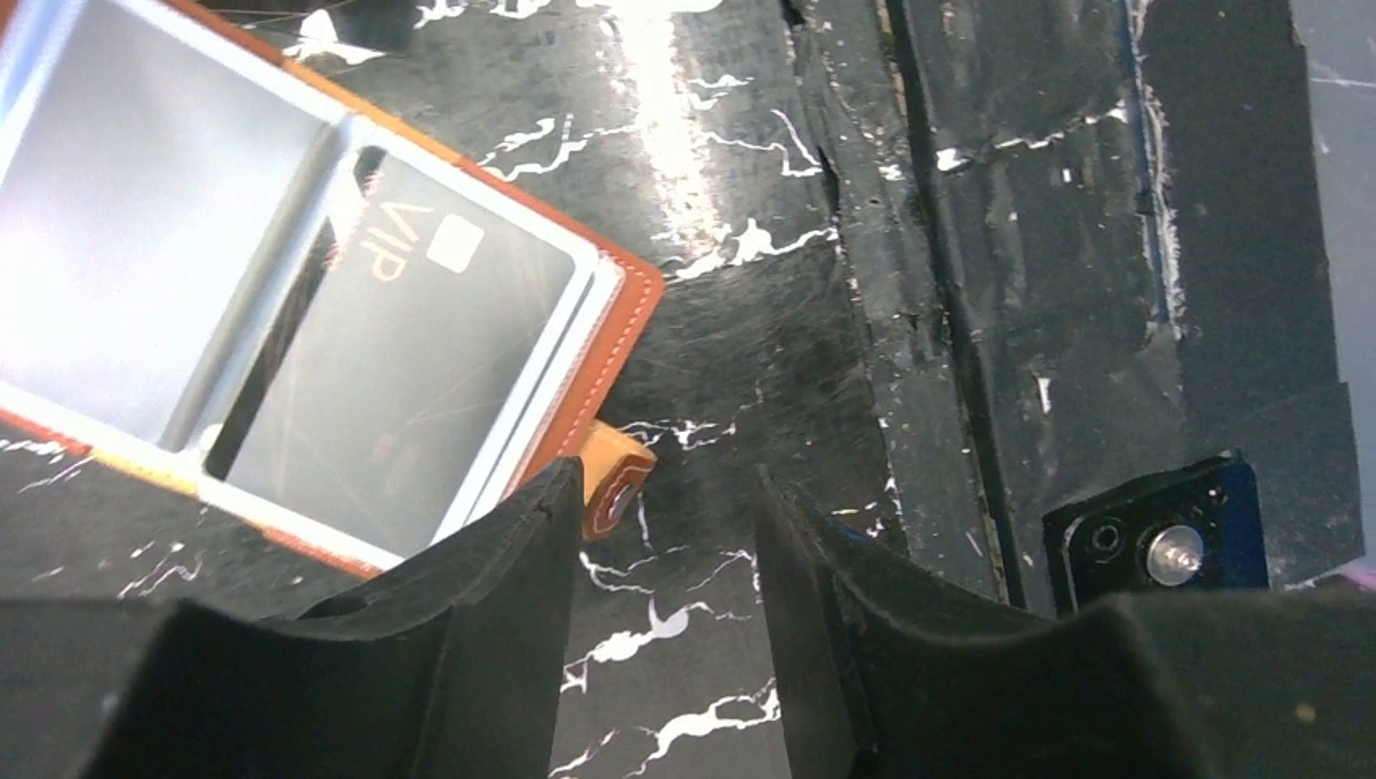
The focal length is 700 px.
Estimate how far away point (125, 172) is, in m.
0.155
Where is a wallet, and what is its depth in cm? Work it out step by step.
Position in the image: (351, 385)
Edges: (206, 502), (382, 110)
Size in pixels = sqrt((382 - 206)**2 + (502 - 110)**2) = 430 px
True size ~ 10.0 cm
Distance from the camera = focal length * true size / size in pixels = 700 * 10.0 / 430 = 16.3 cm
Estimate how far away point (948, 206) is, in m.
0.199
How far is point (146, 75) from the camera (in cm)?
15.2
